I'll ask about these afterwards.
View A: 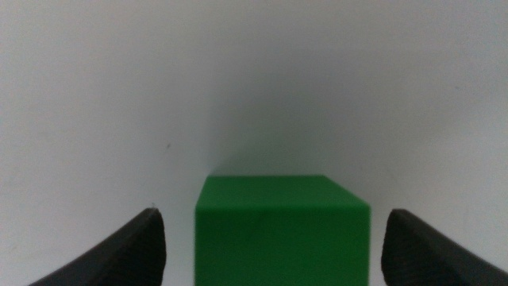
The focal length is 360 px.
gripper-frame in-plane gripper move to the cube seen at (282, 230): 0.4 cm right / 0.4 cm up
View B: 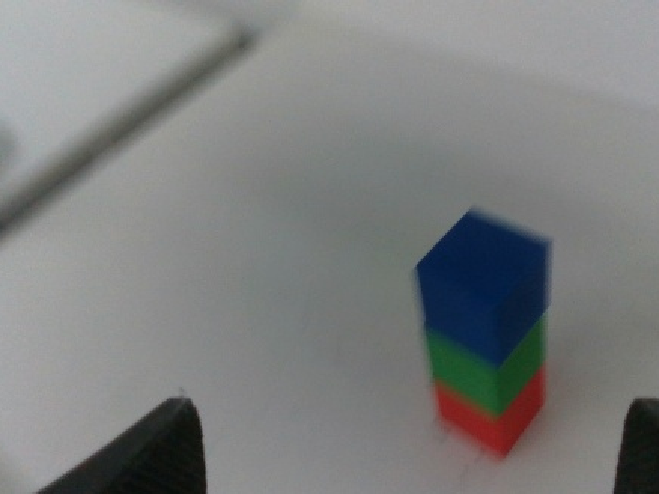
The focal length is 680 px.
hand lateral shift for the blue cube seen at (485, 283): 4.8 cm right
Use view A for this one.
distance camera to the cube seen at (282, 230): 11.7 cm
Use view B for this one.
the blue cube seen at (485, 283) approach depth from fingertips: 20.9 cm
